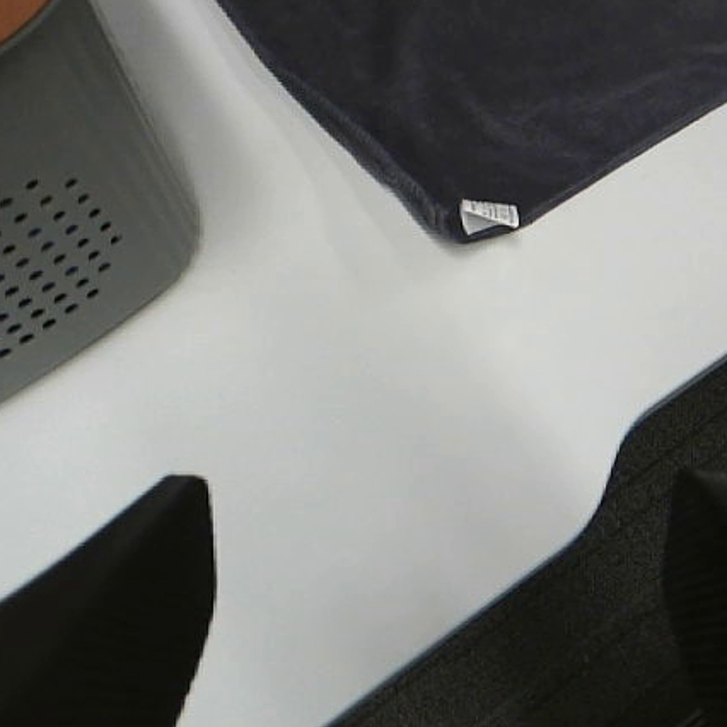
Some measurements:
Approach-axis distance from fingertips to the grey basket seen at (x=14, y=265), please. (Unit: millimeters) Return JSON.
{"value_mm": 198}

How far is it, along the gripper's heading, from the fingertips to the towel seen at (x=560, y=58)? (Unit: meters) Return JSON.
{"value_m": 0.358}

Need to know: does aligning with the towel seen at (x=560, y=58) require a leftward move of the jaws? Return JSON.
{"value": false}

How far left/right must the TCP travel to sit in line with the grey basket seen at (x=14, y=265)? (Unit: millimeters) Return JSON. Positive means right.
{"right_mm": -152}

